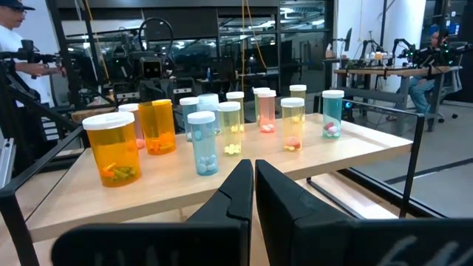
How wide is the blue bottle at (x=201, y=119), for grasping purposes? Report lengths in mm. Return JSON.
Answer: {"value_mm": 22}
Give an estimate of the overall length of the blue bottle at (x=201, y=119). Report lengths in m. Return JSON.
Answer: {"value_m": 0.065}
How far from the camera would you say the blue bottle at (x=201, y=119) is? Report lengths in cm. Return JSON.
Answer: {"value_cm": 22.7}
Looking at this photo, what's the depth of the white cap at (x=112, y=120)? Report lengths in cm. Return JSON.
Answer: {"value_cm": 22.5}
